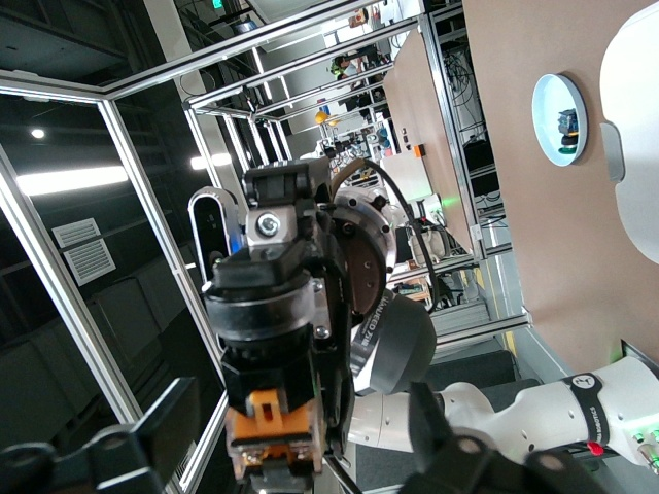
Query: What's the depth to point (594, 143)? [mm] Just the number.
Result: 711
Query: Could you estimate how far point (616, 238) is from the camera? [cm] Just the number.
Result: 72.8
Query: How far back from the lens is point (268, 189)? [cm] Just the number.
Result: 18.7
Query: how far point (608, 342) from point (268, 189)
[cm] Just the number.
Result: 96.0
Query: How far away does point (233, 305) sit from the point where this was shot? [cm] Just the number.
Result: 15.3
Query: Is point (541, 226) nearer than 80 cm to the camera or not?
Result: no
